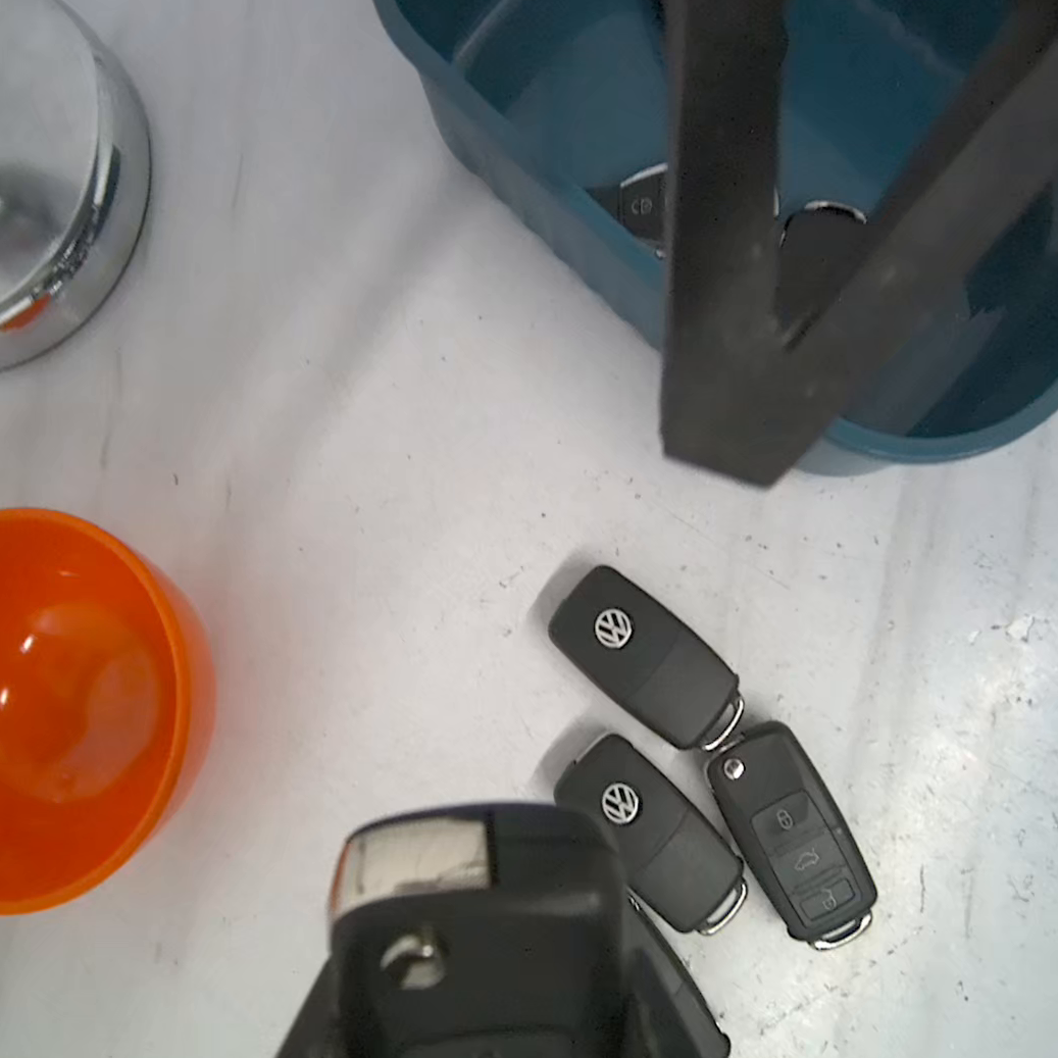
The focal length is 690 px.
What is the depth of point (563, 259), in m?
0.250
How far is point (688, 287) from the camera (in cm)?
7.5
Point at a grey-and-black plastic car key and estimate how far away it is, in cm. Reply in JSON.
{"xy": [683, 868], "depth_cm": 22.0}
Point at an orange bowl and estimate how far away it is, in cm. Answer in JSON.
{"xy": [22, 686], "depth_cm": 24.0}
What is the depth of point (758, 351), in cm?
7.8
